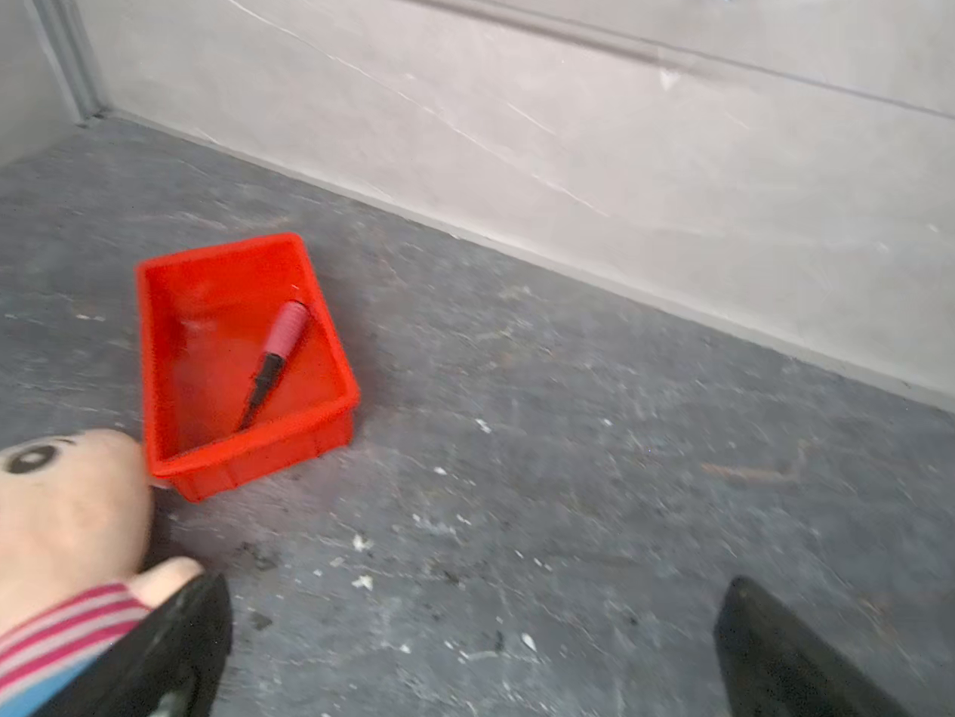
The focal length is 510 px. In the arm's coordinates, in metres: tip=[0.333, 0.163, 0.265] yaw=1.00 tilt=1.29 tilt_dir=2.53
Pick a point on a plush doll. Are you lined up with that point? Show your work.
Plush doll: pixel (6, 582)
Where the gripper would land if lowered straight down: below the picture
Gap right in the picture ≈ -0.204 m
Gap up in the picture ≈ 0.060 m
Picture right, in the arm's axes = (cos(yaw), sin(yaw)) = (cos(1.00), sin(1.00)) = (0.540, 0.841)
Picture up, in the arm's axes = (-sin(yaw), cos(yaw)) = (-0.841, 0.540)
Move = gap right × picture right + gap up × picture up = -0.204 × (0.540, 0.841) + 0.060 × (-0.841, 0.540) = (-0.161, -0.139) m
Target = tip + move = (0.333, 0.163) + (-0.161, -0.139) = (0.172, 0.024) m
Length of the move = √((-0.161)² + (-0.139)²) = 0.213 m
Lined up (within 0.02 m)? 0.213 ≥ 0.02, so no
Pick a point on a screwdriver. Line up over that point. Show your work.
Screwdriver: pixel (293, 315)
Where the gripper would land if lowered straight down: below the picture
Gap right in the picture ≈ -0.131 m
Gap up in the picture ≈ 0.284 m
Picture right, in the arm's axes = (cos(yaw), sin(yaw)) = (cos(1.00), sin(1.00)) = (0.540, 0.841)
Picture up, in the arm's axes = (-sin(yaw), cos(yaw)) = (-0.841, 0.540)
Move = gap right × picture right + gap up × picture up = -0.131 × (0.540, 0.841) + 0.284 × (-0.841, 0.540) = (-0.310, 0.043) m
Target = tip + move = (0.333, 0.163) + (-0.310, 0.043) = (0.023, 0.206) m
Length of the move = √((-0.310)² + 0.043²) = 0.313 m
Already lined up (within 0.02 m)? 0.313 ≥ 0.02, so no
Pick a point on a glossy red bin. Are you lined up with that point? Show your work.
Glossy red bin: pixel (213, 293)
Where the gripper would land if lowered straight down: below the picture
Gap right in the picture ≈ -0.205 m
Gap up in the picture ≈ 0.302 m
Picture right, in the arm's axes = (cos(yaw), sin(yaw)) = (cos(1.00), sin(1.00)) = (0.540, 0.841)
Picture up, in the arm's axes = (-sin(yaw), cos(yaw)) = (-0.841, 0.540)
Move = gap right × picture right + gap up × picture up = -0.205 × (0.540, 0.841) + 0.302 × (-0.841, 0.540) = (-0.365, -0.009) m
Target = tip + move = (0.333, 0.163) + (-0.365, -0.009) = (-0.032, 0.154) m
Length of the move = √((-0.365)² + (-0.009)²) = 0.365 m
Lined up (within 0.02 m)? 0.365 ≥ 0.02, so no
